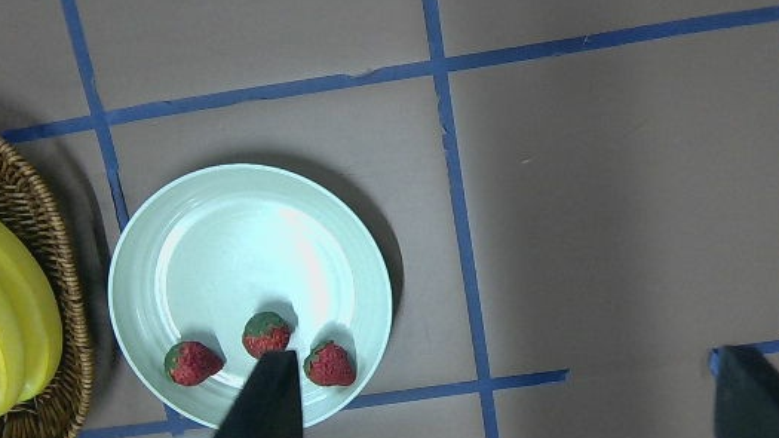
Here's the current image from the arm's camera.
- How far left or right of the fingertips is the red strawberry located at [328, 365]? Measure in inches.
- 4.2 in to the left
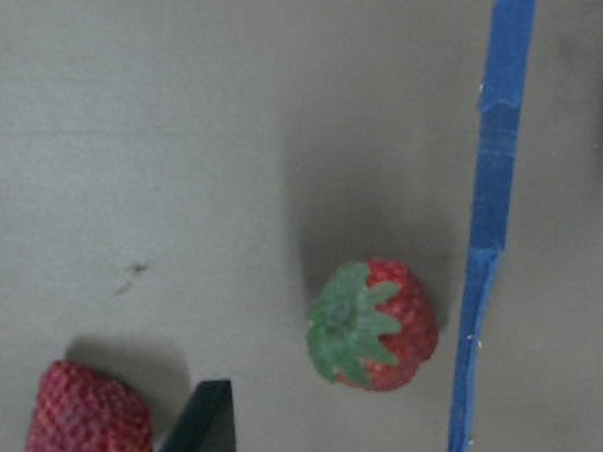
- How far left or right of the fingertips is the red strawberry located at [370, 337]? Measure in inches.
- 0.5 in to the left
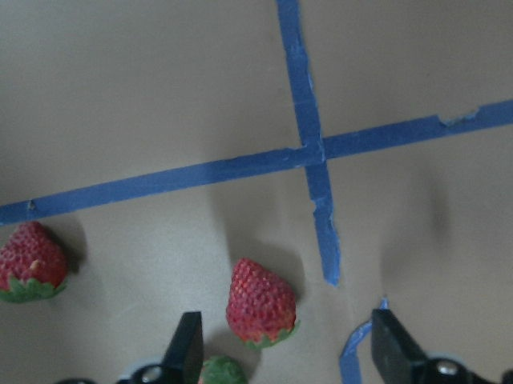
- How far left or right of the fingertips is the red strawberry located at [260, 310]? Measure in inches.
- 0.4 in to the left
